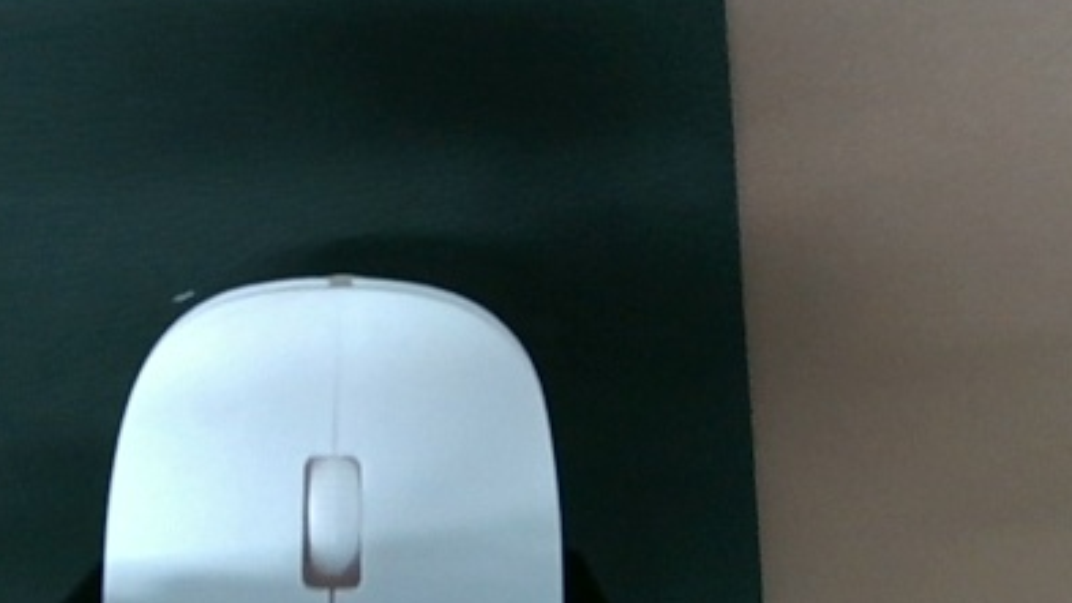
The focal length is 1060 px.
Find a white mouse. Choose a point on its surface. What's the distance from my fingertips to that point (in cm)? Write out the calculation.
Where the fingertips would meet: at (343, 594), depth: about 16.4 cm
White mouse: at (336, 590), depth: about 12.2 cm
Forward = object depth - fingertip depth = 12.2 - 16.4 = -4.2 cm
Right of the fingertips: about 0.2 cm
Down from the fingertips: about -1.6 cm
Distance = sqrt(forward^2 + right^2 + down^2) = sqrt((-4.2)^2 + 0.2^2 + (-1.6)^2) = 4.5 cm
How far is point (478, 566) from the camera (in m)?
0.125
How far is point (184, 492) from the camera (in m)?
0.126
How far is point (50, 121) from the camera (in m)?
0.175
